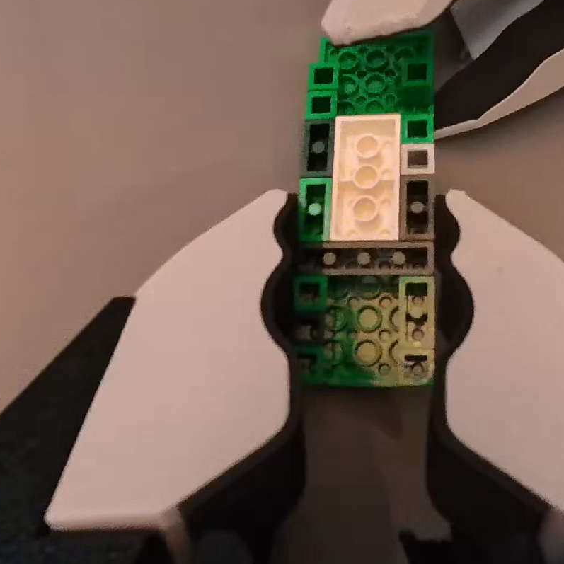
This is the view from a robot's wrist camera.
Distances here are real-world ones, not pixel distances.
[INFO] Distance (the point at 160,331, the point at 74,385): 14mm
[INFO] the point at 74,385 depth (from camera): 84mm
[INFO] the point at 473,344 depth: 83mm
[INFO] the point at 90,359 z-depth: 88mm
